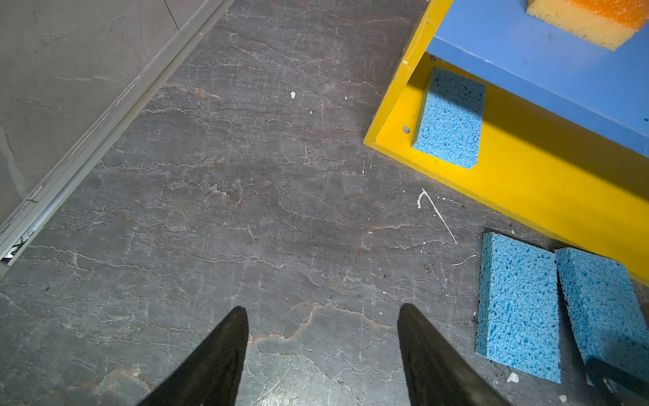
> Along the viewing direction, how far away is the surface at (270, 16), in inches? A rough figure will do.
13 in or so.
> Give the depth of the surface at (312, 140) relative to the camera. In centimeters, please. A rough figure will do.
The surface at (312, 140) sits about 28 cm away.
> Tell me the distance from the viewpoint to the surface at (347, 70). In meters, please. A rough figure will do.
Approximately 0.32 m.
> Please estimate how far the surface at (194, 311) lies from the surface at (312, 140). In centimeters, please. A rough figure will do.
Straight line: 21 cm.
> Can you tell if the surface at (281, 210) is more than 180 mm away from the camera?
yes
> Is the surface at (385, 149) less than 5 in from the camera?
no
